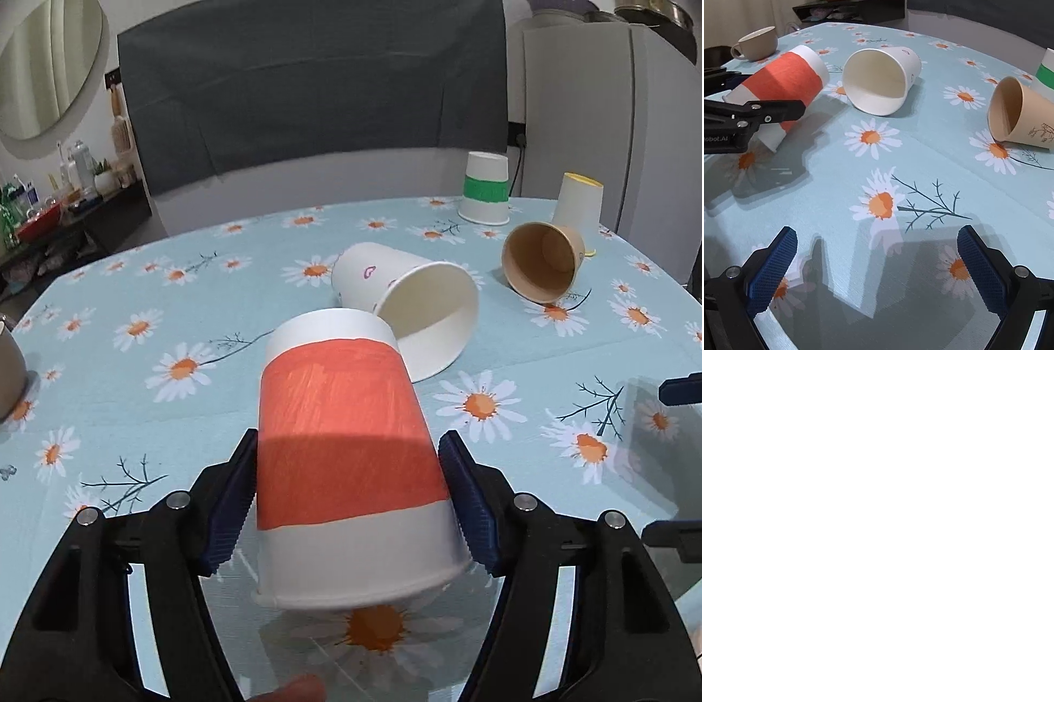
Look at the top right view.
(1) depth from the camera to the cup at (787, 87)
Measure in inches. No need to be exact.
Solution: 6 in
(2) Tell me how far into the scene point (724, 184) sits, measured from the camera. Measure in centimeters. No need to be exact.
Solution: 17 cm
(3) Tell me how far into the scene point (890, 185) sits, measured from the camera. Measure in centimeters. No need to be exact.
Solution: 17 cm
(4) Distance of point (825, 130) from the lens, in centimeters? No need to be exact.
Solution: 21 cm
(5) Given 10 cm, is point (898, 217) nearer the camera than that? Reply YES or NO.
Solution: NO
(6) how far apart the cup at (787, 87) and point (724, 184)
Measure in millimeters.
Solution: 116 mm
